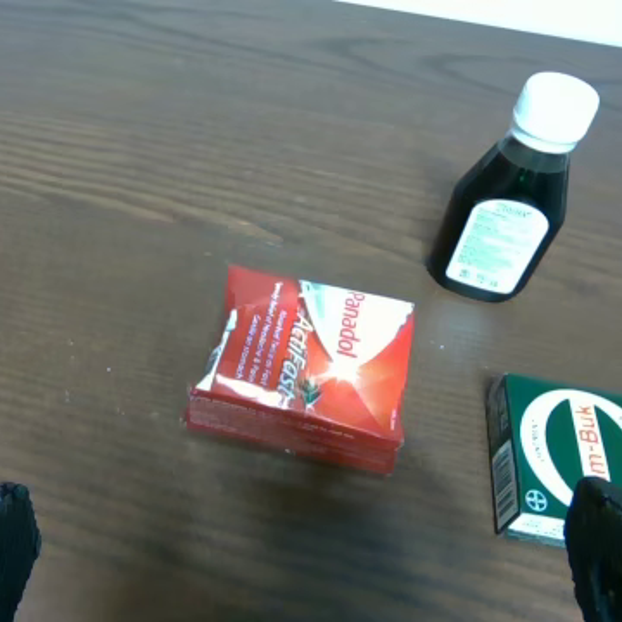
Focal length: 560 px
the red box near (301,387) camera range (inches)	8.5
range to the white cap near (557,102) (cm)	22.6
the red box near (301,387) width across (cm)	7.6
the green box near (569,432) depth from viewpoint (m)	0.221
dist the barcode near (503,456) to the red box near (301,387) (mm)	86
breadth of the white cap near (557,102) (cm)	3.0
